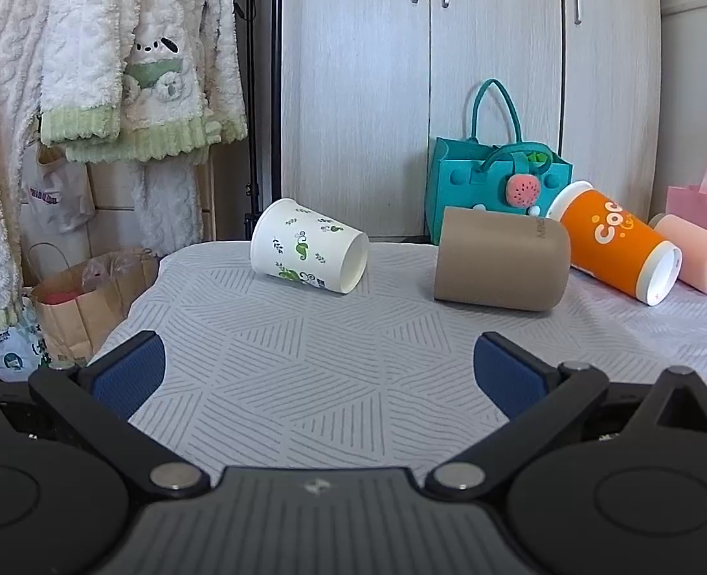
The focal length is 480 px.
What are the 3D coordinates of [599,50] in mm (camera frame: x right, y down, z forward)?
(641, -571, 1003)

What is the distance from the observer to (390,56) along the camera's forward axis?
3.181 ft

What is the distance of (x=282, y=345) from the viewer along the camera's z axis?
1.040 feet

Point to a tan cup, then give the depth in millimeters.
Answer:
(500, 258), 349 millimeters

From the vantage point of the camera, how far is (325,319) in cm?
35.6

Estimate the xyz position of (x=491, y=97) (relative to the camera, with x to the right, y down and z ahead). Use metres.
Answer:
(0.322, -0.423, 1.015)

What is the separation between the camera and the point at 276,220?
0.39 metres

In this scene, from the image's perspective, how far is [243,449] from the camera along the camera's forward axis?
222 mm

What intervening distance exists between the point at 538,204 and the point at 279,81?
0.58m

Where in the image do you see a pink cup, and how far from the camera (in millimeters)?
(697, 253), 401 millimeters

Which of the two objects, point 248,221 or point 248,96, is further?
point 248,221

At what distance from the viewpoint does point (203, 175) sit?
1.12 meters

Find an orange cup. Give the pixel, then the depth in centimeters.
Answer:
(616, 244), 39.5 centimeters

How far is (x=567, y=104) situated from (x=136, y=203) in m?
1.04

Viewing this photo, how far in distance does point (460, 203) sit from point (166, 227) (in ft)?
2.10

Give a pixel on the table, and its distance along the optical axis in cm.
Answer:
(308, 353), 31.0 cm

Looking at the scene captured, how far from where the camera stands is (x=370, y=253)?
19.04 inches

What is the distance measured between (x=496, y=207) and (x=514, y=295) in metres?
0.61

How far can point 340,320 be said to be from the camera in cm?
35.4

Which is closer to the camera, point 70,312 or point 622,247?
point 622,247
